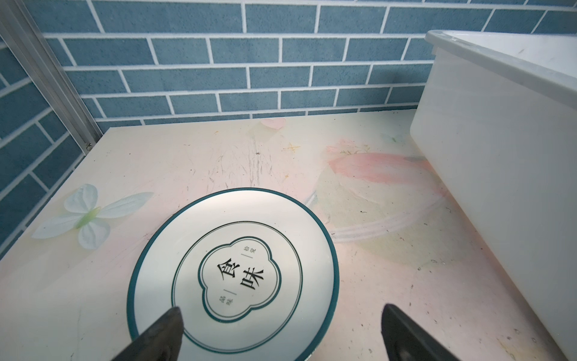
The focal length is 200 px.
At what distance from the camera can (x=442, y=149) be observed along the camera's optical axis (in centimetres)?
27.6

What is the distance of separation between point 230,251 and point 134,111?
0.36 meters

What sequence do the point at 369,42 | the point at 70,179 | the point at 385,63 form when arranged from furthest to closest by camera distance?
the point at 385,63
the point at 369,42
the point at 70,179

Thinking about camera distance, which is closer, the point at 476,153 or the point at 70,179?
the point at 476,153

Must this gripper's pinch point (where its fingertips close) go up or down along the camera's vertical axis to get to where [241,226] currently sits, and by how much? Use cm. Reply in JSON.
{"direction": "up", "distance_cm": 2.1}

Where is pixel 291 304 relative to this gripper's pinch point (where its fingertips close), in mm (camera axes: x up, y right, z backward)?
(-34, 10, -80)

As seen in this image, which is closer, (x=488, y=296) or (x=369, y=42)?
(x=488, y=296)

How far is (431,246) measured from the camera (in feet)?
0.72

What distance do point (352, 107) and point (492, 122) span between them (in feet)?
0.97

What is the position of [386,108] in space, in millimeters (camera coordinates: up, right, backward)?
(197, 253, -480)

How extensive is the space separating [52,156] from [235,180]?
1.028 feet

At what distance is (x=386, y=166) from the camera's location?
1.049 ft

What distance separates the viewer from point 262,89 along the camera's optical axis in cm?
40.5

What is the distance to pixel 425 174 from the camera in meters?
0.31

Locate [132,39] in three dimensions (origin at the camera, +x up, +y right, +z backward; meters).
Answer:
(0.234, -0.234, -0.322)

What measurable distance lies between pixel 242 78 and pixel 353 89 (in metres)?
0.24

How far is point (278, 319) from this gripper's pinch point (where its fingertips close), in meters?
0.08

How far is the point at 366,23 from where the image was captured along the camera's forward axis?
1.188ft

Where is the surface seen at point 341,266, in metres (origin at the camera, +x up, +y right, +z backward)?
(-0.065, 0.062, -0.203)

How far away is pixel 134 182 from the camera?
0.28 metres

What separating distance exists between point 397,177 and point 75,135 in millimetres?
558

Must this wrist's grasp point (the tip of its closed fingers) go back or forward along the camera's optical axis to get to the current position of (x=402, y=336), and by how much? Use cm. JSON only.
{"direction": "back", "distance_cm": 1.9}

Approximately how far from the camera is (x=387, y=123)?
42.1 cm

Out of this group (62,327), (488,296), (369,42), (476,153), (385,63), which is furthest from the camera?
(385,63)

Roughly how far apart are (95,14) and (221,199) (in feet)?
1.07

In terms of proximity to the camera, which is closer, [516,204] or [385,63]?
[516,204]

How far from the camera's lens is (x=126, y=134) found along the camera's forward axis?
368mm
